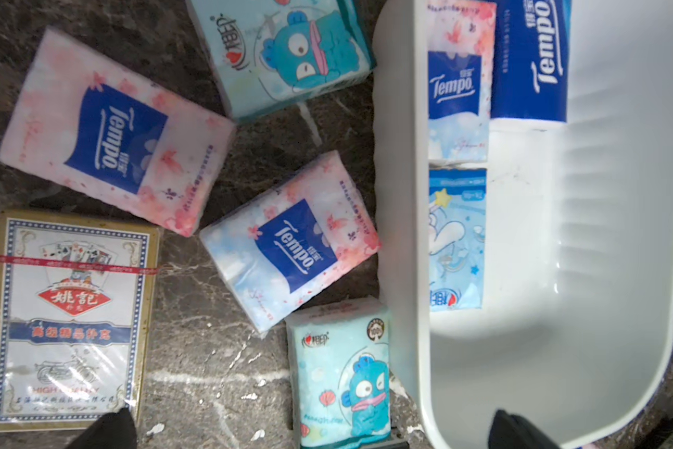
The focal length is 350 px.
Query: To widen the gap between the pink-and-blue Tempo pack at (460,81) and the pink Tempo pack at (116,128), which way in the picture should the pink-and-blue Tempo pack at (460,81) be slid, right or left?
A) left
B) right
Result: B
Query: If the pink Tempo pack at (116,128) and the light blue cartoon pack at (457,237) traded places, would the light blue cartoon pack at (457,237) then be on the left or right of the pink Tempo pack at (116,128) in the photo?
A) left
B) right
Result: A
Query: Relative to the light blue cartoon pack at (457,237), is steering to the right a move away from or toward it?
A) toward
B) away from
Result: A
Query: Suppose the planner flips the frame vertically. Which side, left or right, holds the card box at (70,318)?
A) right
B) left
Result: B
